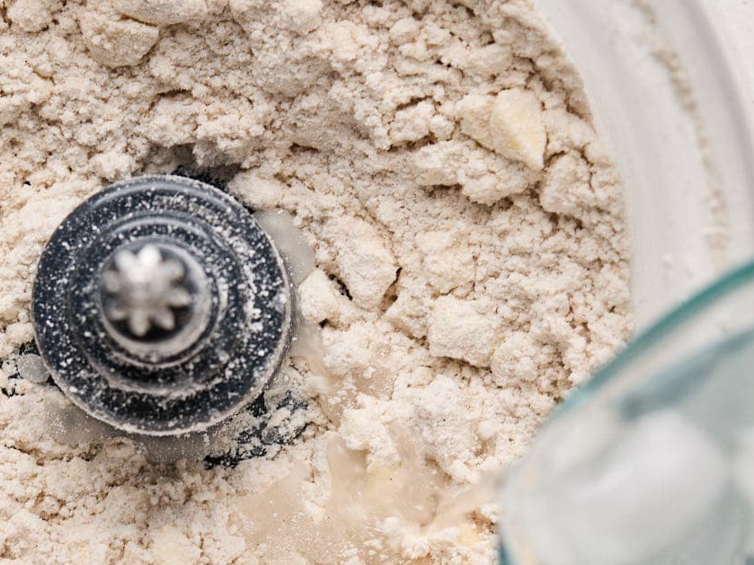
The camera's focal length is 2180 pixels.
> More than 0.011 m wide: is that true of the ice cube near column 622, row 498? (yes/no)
Yes.
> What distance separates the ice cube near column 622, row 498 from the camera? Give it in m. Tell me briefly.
Close to 0.367 m.
